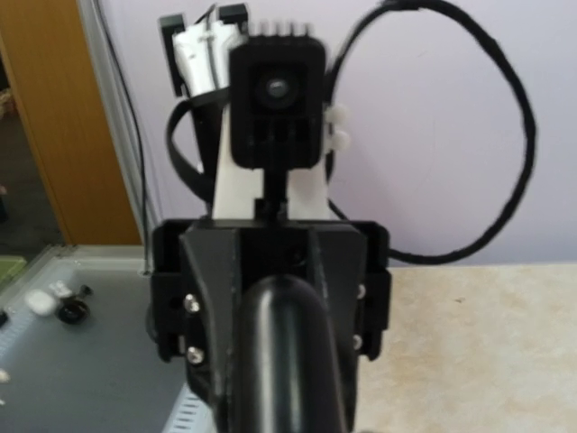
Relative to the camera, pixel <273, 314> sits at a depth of 4.0 inches.
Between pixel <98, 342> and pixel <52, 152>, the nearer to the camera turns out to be pixel <98, 342>.
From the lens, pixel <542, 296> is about 24.3 inches away.
